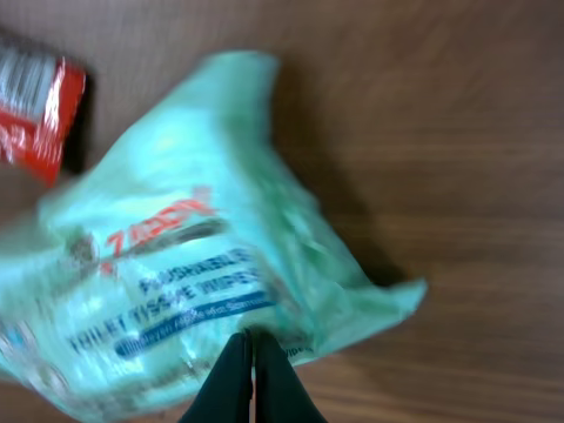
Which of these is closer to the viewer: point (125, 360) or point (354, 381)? Point (125, 360)
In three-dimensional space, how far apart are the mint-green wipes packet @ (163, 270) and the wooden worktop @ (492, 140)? 8.0 cm
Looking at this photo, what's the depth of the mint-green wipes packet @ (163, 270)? 9.0 cm
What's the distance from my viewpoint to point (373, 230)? 10.0 cm
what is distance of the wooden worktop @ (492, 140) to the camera 8.6 cm
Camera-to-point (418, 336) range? 11.2 cm
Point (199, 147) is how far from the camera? 8.3 cm
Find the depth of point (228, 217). 8.5 cm
